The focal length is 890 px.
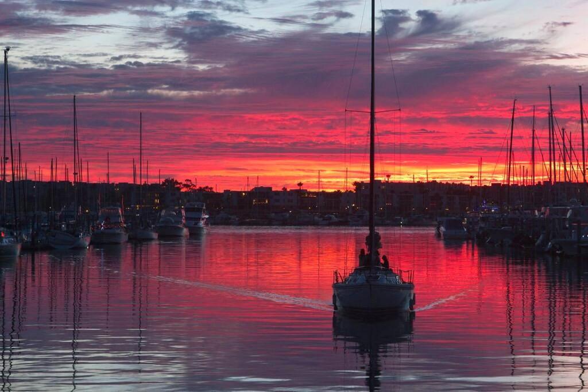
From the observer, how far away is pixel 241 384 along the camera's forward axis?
800 inches

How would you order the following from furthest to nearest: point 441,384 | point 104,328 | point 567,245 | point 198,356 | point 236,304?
point 567,245, point 236,304, point 104,328, point 198,356, point 441,384

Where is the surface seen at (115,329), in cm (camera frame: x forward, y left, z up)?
(2991, 604, -452)

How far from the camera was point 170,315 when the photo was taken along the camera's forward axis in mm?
34031

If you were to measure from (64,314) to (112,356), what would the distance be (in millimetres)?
10674

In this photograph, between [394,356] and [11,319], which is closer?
[394,356]

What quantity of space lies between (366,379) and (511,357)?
211 inches

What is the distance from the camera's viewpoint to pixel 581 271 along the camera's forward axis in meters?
60.2

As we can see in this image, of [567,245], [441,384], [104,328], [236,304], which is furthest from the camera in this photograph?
[567,245]

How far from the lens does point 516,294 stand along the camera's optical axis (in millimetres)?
44312

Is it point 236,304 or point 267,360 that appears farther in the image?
point 236,304

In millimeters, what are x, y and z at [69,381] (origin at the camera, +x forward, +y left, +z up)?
(20453, 5181, -4299)

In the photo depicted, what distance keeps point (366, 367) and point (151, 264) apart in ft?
143

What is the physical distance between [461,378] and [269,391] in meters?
4.84

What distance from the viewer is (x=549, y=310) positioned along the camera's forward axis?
121ft

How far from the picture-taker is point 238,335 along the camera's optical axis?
28812 mm

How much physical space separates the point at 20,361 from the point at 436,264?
49.2 m

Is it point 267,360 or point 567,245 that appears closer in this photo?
point 267,360

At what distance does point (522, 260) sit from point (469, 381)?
55.2 meters

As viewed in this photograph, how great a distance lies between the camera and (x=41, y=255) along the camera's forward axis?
75.4 m

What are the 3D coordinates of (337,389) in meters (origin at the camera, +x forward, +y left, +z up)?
(19.91, -0.97, -4.36)

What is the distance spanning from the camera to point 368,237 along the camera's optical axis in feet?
115

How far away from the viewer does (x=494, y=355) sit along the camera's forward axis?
2494 centimetres
